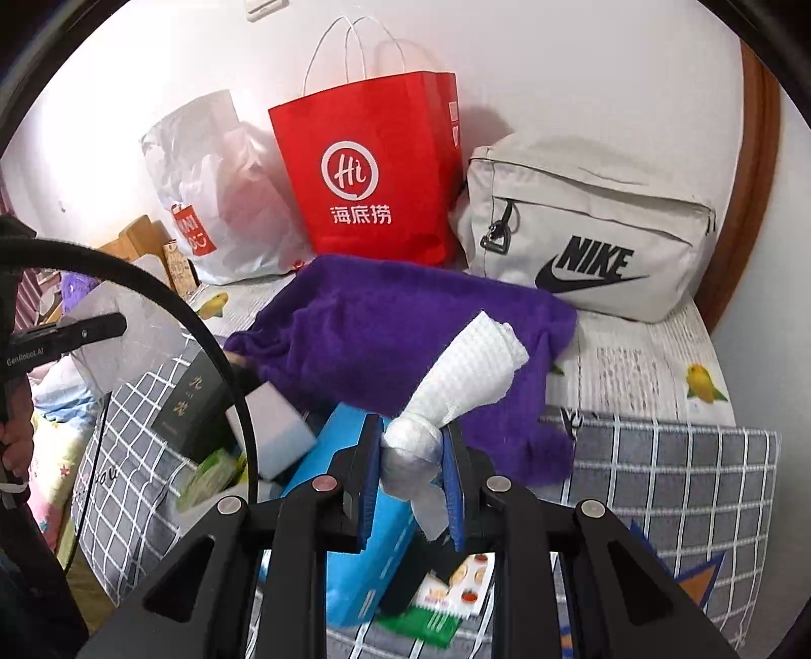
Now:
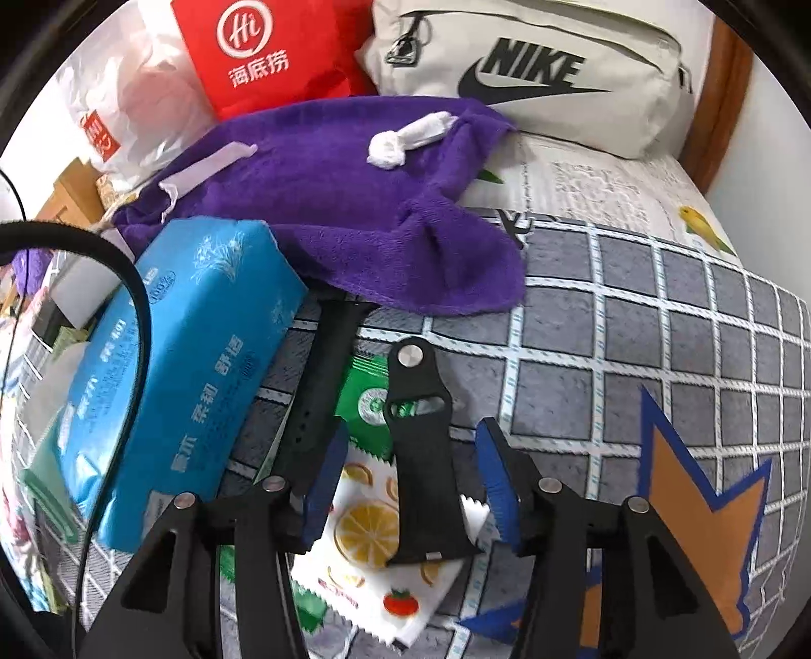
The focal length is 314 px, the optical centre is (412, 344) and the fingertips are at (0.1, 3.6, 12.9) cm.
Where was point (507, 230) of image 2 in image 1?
[566, 427]
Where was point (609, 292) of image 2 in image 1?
[620, 467]
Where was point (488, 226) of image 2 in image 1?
[558, 431]
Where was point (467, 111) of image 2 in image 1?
[544, 315]
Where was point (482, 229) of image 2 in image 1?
[556, 438]
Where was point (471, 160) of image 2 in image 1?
[546, 364]
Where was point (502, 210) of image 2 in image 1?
[564, 409]
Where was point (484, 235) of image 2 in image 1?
[556, 441]
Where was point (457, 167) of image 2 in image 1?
[542, 384]
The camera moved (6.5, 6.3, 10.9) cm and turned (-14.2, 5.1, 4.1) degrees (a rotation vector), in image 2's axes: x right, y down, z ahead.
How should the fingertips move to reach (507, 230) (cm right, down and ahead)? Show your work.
Same point in image 1: (566, 427)
Lens distortion: too large to triangulate
Depth ≈ 16.1 cm
Right of the camera ≈ 5.3 cm
Down from the camera ≈ -6.3 cm
From the fingertips = (right, down, depth) − fingertips = (5.3, -6.3, 16.1) − (0.1, 3.6, 12.9) = (5.2, -9.9, 3.2) cm
Between the fingers? no
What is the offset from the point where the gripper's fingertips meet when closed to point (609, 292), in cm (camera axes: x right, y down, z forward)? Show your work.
Same point in image 1: (620, 467)
Lens distortion: too large to triangulate
Depth ≈ 13.8 cm
Right of the camera ≈ 10.3 cm
Down from the camera ≈ -2.7 cm
From the fingertips = (right, down, depth) − fingertips = (10.3, -2.7, 13.8) − (0.1, 3.6, 12.9) = (10.2, -6.3, 0.9) cm
Between the fingers? no
